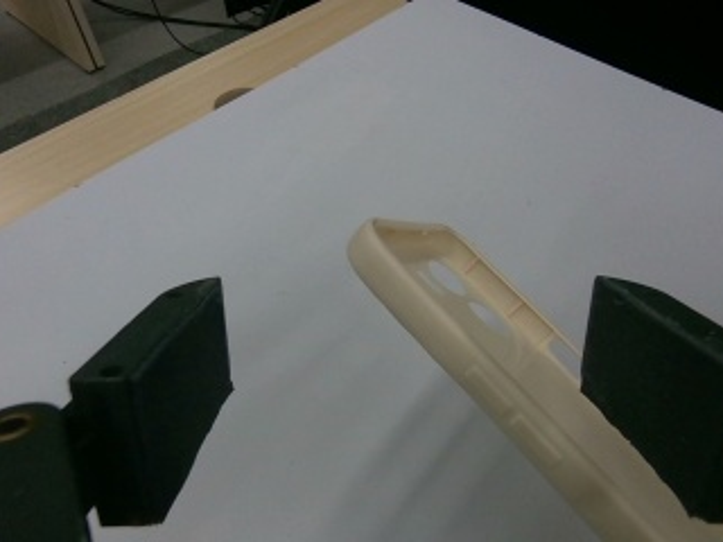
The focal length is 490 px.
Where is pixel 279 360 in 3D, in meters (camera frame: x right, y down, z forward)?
(-0.043, 0.047, 0.257)

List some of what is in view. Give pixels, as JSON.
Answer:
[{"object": "case", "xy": [477, 339]}]

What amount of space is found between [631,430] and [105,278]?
279 mm

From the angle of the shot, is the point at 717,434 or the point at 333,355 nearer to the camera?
the point at 717,434

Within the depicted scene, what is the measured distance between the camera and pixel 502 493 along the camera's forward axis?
0.223m

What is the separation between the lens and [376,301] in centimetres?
28.0

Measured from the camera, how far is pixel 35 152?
37.7 cm

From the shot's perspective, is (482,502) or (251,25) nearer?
(482,502)

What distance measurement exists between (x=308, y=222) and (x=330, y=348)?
3.61 inches

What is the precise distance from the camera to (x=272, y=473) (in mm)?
225

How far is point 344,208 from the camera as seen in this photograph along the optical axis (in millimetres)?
323

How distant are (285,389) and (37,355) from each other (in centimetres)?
13.1

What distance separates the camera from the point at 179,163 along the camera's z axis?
34.3 cm

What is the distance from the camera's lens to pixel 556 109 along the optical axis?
0.394 metres

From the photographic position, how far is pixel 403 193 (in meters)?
0.334

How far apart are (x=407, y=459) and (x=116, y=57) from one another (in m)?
1.741

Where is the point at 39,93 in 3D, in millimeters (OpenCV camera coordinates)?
(-949, -523, 1447)

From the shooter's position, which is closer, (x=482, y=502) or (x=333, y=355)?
(x=482, y=502)
